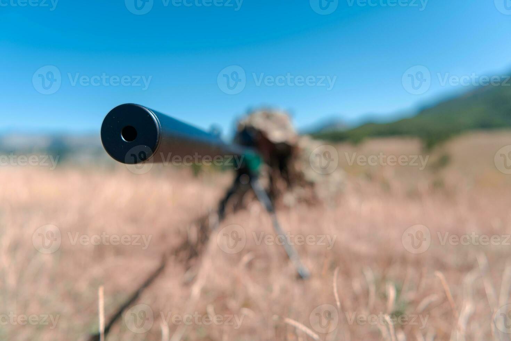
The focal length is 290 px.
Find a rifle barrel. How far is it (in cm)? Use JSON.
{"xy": [161, 137], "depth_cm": 35.1}
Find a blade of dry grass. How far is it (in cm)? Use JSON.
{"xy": [447, 293], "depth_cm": 52.1}
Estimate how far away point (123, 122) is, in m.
0.35
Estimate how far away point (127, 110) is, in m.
0.35
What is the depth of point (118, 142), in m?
0.35
